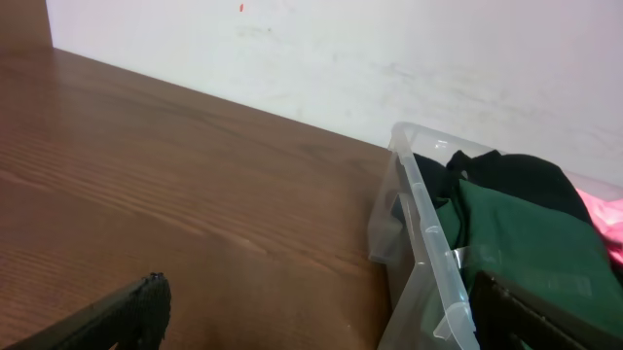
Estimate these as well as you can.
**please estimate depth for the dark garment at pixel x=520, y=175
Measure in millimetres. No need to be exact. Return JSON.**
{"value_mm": 308}

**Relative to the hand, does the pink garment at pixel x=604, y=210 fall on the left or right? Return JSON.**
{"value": "right"}

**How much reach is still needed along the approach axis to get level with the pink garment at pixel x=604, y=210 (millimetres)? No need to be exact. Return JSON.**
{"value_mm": 229}

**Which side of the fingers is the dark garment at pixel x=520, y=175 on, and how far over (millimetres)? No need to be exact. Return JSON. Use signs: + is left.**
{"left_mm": -203}

